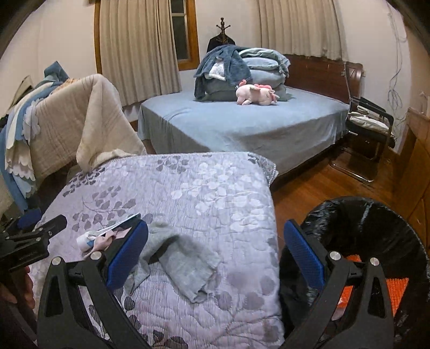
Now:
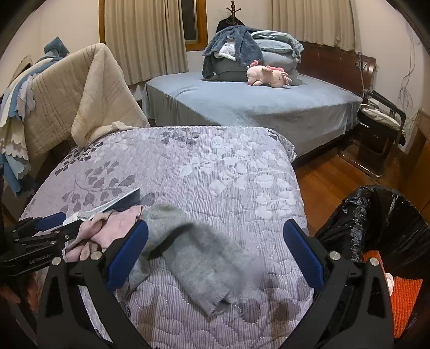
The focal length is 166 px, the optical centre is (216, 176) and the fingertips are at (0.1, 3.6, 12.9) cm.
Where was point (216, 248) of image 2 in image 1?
[195, 252]
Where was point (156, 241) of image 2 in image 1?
[153, 248]
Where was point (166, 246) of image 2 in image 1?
[161, 253]
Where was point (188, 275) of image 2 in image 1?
[176, 273]
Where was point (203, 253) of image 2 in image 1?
[187, 256]
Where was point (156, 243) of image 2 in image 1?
[153, 250]
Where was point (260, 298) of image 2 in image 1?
[231, 291]
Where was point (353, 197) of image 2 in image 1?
[316, 210]
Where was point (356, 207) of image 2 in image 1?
[317, 219]
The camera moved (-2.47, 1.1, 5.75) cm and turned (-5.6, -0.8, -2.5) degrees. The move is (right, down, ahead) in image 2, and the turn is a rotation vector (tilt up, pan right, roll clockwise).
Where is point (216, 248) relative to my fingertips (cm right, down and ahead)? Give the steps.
Match in image 1: (195, 252)
Lens distortion: too large to triangulate
Depth by eye ≈ 12.3 cm
Right of the camera ≈ 0.1 cm
Down from the camera ≈ 5.8 cm
Offset = (right, down, depth) − fingertips = (0.1, 5.8, 12.3) − (0.1, 3.6, 12.9) = (0.0, 2.2, -0.6) cm
Between the fingers? no
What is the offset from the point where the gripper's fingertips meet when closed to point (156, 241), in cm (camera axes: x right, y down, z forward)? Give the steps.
Match in image 1: (153, 248)
Lens distortion: too large to triangulate
Depth by eye ≈ 12.9 cm
Right of the camera ≈ -5.2 cm
Down from the camera ≈ 5.7 cm
Offset = (right, down, depth) − fingertips = (-5.2, 5.7, 12.9) − (0.1, 3.6, 12.9) = (-5.3, 2.1, 0.0) cm
Between the fingers? no
